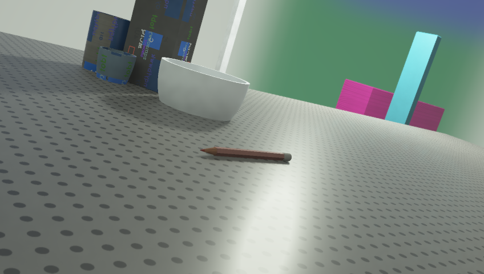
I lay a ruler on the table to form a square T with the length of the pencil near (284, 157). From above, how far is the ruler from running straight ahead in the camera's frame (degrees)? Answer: 41
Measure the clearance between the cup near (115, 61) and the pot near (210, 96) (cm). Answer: 5.1
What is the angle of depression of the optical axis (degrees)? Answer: 11
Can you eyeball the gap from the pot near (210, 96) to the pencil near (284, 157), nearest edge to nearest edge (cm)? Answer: 14.9
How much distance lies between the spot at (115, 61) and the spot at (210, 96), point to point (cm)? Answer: 17.3
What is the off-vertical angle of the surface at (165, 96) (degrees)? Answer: 20
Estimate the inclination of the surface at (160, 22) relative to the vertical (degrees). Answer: 0
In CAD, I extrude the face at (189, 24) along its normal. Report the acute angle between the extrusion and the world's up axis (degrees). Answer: 90
